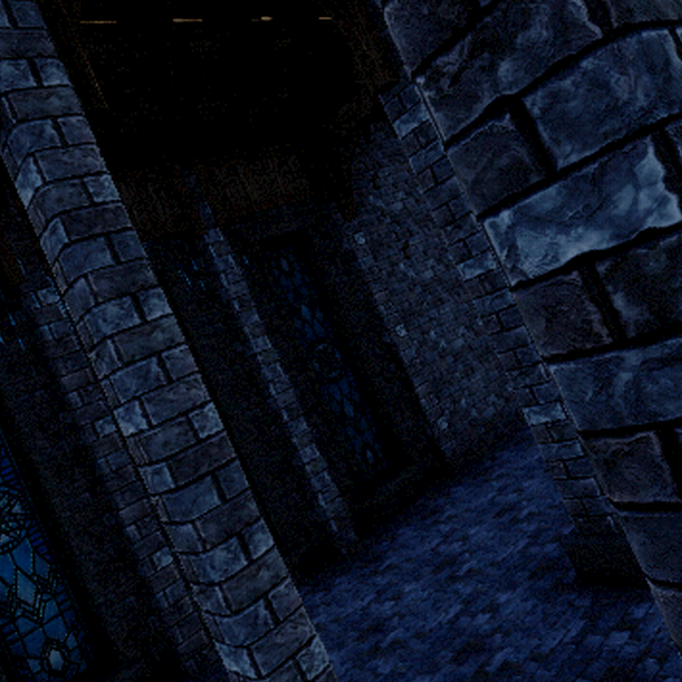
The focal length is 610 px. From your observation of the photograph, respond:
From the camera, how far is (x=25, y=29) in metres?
3.73

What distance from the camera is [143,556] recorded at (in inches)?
312

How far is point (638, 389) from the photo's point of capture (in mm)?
1488

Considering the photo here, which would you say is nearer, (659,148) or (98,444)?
(659,148)

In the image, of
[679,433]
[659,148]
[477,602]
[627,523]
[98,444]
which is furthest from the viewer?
[98,444]

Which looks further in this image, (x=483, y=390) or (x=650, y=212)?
(x=483, y=390)

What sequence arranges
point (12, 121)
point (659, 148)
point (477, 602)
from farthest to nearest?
point (477, 602) > point (12, 121) > point (659, 148)

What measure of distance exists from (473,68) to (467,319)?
39.9 feet

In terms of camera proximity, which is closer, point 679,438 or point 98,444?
point 679,438

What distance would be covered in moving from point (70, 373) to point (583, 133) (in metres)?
7.81

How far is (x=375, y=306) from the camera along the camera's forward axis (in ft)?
38.9

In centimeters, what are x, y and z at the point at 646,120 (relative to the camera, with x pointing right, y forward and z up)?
(61, 133, 45)

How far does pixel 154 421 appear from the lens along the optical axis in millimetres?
3615

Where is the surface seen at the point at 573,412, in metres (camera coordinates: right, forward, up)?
(0.58, 1.63, -0.18)

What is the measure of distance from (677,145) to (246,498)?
3.17m

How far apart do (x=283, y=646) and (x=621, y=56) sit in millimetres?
3562

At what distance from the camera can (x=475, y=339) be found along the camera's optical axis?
1343 cm

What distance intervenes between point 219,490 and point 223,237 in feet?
22.7

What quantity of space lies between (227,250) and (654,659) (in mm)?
7653

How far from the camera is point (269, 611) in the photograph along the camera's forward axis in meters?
3.75

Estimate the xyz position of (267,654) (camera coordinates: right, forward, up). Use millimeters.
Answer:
(-454, 3665, -1889)

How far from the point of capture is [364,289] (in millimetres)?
11928

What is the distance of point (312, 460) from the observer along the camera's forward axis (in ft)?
32.8
